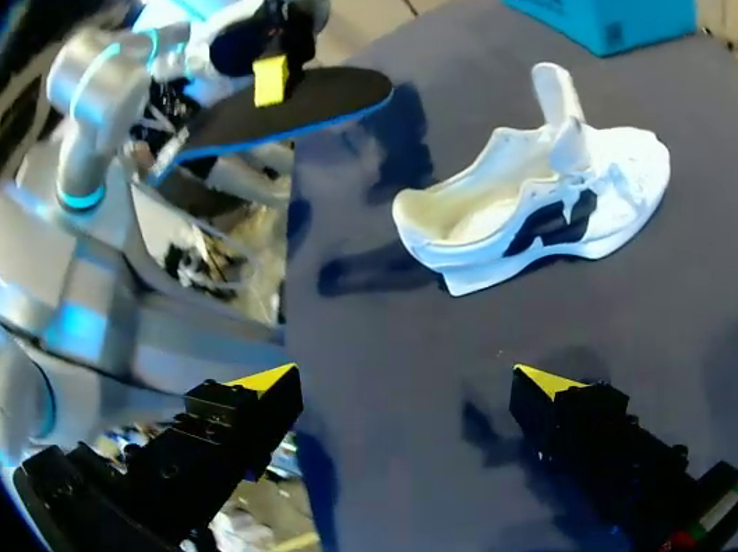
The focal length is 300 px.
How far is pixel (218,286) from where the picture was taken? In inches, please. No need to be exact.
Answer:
90 in
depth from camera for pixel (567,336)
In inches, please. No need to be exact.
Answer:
9 in
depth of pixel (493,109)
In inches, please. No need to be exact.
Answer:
14 in
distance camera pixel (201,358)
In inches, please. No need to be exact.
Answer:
22 in
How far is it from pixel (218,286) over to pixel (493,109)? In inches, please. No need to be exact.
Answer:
96 in
